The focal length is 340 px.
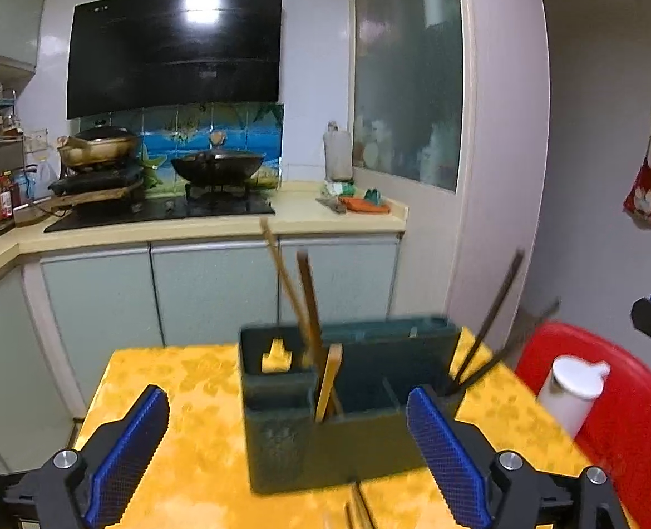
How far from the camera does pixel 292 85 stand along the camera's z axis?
1317 millimetres

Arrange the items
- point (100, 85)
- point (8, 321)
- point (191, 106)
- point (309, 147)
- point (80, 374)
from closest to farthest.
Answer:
point (8, 321) → point (80, 374) → point (100, 85) → point (191, 106) → point (309, 147)

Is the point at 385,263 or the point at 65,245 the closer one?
the point at 65,245

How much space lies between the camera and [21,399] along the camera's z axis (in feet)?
2.07

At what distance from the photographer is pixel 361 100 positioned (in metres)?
1.31

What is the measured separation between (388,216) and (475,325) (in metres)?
0.43

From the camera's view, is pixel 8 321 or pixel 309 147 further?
pixel 309 147

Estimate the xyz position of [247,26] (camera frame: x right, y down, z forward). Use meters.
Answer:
(-0.262, -0.922, 1.061)

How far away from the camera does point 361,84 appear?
1296mm

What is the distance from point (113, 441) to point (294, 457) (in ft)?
0.77

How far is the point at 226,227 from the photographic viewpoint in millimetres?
891

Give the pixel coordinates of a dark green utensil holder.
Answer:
(348,402)

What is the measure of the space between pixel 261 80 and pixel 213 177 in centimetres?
47.1

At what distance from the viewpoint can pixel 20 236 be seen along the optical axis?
757 millimetres

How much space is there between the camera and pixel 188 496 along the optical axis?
266 mm

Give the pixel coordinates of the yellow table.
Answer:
[186, 515]

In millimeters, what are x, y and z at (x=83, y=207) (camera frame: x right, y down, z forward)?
(-846, -230, 990)

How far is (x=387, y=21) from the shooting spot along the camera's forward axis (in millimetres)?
1005

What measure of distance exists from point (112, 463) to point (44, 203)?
52.19 inches
